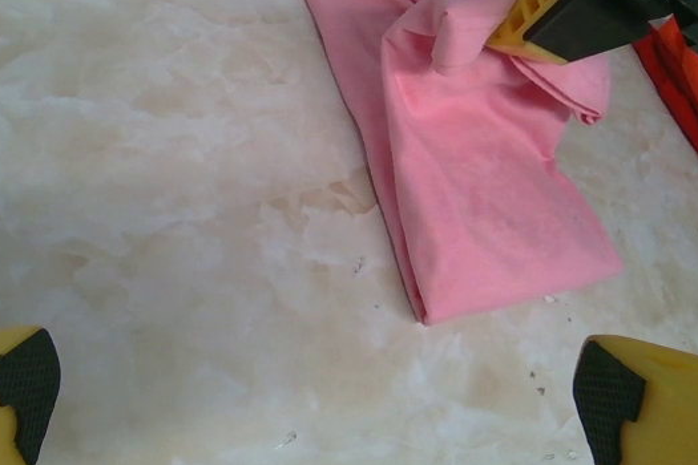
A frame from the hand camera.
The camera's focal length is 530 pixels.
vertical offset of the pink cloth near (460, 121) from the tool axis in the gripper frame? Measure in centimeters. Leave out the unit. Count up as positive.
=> -4.1
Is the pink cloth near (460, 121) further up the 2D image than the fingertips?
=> yes
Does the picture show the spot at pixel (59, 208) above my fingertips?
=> yes
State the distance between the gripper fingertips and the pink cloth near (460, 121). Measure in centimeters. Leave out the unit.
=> 24.3
